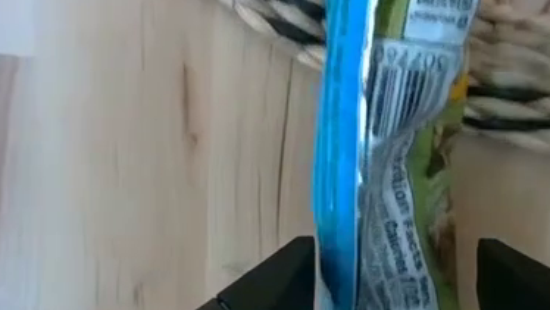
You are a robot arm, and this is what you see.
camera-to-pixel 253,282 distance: 8.0 cm
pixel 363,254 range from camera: 9.5 cm
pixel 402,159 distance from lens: 9.1 cm
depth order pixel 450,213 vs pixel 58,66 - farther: Pixel 58,66
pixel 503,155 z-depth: 10.9 cm
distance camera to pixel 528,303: 7.2 cm
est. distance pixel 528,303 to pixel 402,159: 3.5 cm
